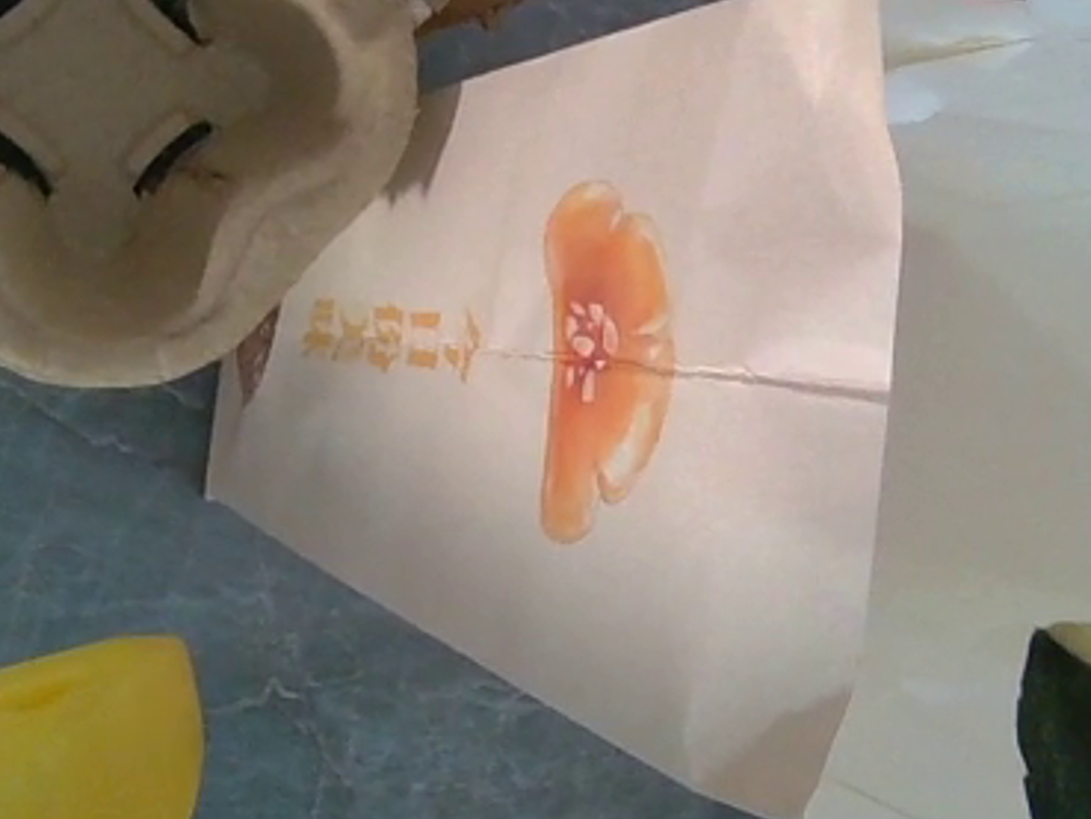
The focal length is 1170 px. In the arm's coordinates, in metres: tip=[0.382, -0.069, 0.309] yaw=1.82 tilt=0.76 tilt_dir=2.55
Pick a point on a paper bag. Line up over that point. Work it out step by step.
Paper bag: at (796, 344)
Going straight down, the gripper lands at: (34, 405)
Gap right in the image: about 0.055 m
Gap up in the image: about 0.025 m
Image right, in the arm's axes = (cos(yaw), sin(yaw)) = (cos(1.82), sin(1.82)) = (-0.247, 0.969)
Image up, in the arm's axes = (-sin(yaw), cos(yaw)) = (-0.969, -0.247)
Move = gap right * image right + gap up * image up = 0.055 * (-0.247, 0.969) + 0.025 * (-0.969, -0.247) = (-0.038, 0.047) m
Goal = tip + move = (0.382, -0.069) + (-0.038, 0.047) = (0.344, -0.022) m
Distance to move = sqrt((-0.038)^2 + 0.047^2) = 0.060 m
Lined up to begin with (within 0.02 m)? 0.060 >= 0.02, so no
